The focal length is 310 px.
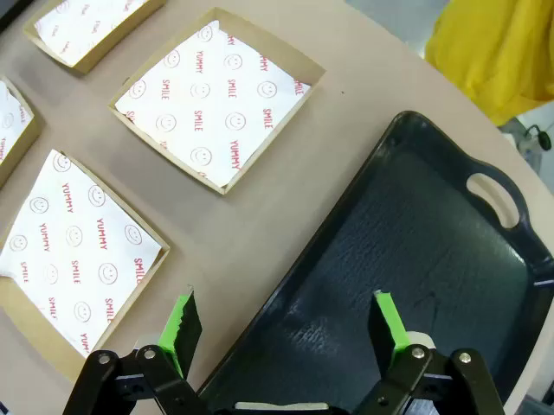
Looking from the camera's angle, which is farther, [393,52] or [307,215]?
[393,52]

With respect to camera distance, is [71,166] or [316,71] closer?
[71,166]

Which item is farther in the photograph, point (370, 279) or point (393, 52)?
point (393, 52)

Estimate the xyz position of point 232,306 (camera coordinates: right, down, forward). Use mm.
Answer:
(-36, 73, 242)

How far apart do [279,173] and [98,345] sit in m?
0.22

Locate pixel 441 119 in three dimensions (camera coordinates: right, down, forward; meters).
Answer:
(0.179, -0.104, 0.299)

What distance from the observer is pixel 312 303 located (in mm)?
245

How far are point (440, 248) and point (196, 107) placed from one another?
26.0 centimetres

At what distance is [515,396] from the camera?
0.856ft

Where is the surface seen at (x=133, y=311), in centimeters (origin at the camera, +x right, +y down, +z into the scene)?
(-11.8, 7.9, 23.1)

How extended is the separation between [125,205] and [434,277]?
277 mm

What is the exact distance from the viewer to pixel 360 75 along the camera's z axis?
29.3cm

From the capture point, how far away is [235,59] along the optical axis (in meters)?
0.28

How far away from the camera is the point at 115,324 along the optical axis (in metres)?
0.23

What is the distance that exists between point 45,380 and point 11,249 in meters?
0.13

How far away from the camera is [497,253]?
279mm

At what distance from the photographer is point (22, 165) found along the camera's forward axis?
23.4 cm

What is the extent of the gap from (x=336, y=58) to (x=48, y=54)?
12.74 inches

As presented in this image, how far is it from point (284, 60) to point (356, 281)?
21.5 cm

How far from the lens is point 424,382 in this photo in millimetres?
82

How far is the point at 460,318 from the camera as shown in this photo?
0.857 ft
